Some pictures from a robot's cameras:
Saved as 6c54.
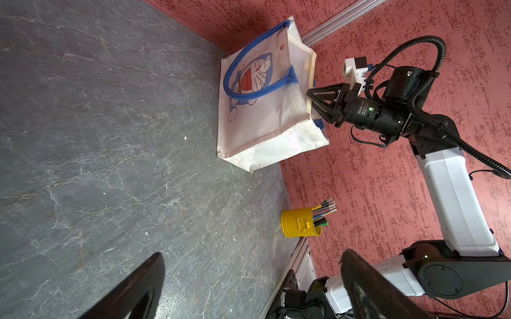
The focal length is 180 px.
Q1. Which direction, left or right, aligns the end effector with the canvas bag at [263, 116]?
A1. right

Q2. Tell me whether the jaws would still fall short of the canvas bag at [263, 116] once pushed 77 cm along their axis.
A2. no

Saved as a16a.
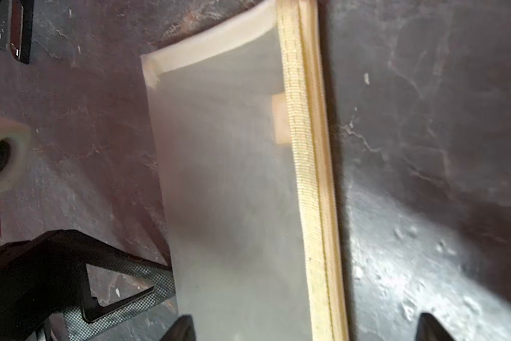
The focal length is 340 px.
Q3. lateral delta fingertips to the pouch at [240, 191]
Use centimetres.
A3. left by 3.0 cm

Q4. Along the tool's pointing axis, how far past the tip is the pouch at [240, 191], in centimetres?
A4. 8.1 cm

